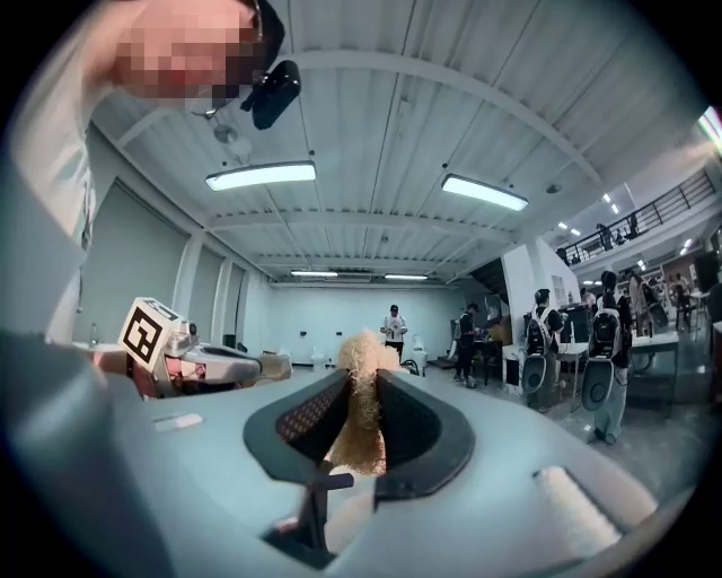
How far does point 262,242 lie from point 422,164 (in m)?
3.18

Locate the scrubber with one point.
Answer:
[361,353]

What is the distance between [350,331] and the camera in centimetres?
460.6

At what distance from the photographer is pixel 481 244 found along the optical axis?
3146 mm

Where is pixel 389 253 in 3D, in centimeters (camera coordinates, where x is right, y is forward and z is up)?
(58.1, 372.9, 71.5)

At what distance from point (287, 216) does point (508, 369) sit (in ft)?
13.91

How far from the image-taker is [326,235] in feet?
9.79

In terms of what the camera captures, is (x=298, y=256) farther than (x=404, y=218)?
Yes

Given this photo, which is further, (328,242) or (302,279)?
(302,279)

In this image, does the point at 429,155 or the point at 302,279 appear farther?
the point at 302,279

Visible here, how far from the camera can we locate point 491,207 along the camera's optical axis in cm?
201.6

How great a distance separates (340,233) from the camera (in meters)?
2.91

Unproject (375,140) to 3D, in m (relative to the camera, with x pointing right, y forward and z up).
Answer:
(0.103, 1.270, 1.322)

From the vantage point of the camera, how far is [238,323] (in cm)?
350.0

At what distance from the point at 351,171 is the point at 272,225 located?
1.44m

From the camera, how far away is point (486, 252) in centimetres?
316.5

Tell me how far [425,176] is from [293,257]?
3.30 metres

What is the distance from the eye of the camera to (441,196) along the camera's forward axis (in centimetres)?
196.3
